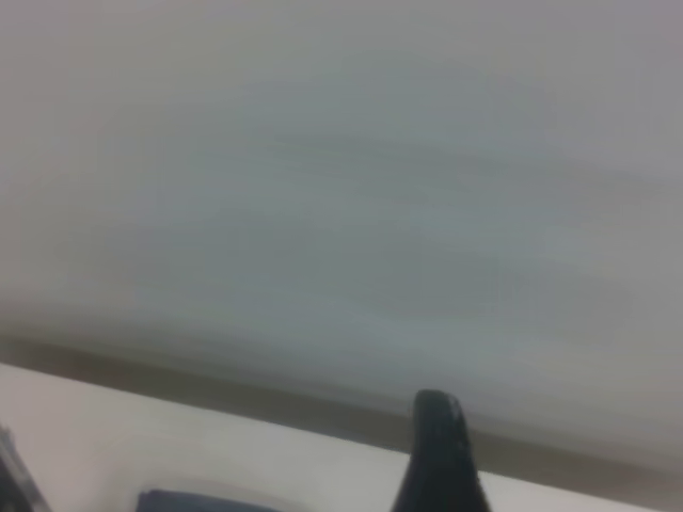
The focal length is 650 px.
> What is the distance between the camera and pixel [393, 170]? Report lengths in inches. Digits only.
18.2
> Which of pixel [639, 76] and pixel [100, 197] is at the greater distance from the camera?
pixel [100, 197]
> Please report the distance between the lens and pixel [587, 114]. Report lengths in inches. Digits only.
15.7
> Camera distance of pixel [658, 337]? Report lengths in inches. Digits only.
20.9
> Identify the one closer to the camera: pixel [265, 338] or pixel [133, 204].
pixel [133, 204]
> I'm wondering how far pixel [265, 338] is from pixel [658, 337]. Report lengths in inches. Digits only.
13.4
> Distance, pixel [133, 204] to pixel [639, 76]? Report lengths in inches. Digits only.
14.9
